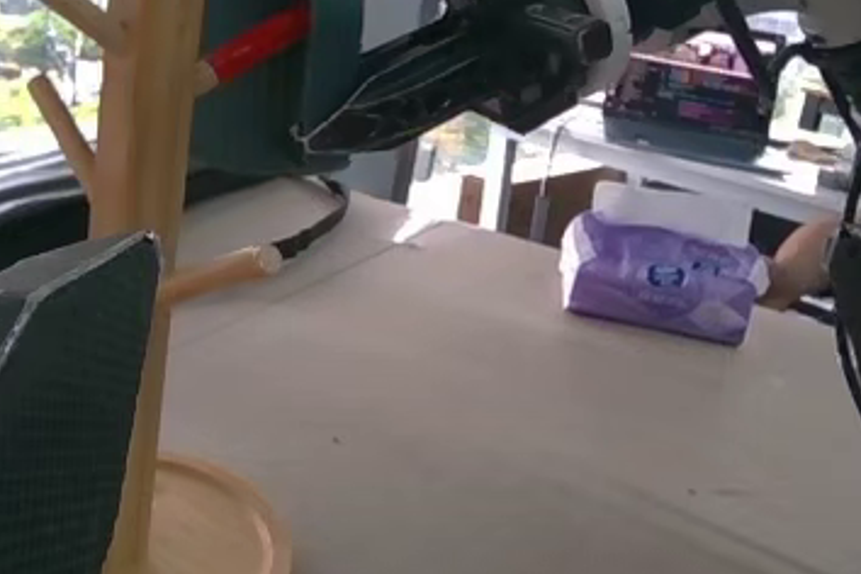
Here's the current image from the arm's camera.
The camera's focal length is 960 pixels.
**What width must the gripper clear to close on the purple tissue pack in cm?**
6.7 cm

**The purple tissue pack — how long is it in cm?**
13.1 cm

